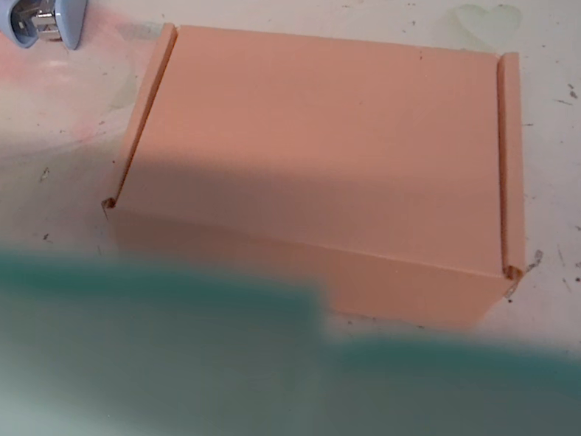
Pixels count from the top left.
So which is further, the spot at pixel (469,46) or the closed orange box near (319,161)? spot at pixel (469,46)
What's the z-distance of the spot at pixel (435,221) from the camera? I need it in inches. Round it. 8
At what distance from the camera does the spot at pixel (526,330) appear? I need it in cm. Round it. 22
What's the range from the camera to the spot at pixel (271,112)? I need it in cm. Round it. 22
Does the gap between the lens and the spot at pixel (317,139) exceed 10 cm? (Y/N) Y.
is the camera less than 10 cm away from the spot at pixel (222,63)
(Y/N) N.
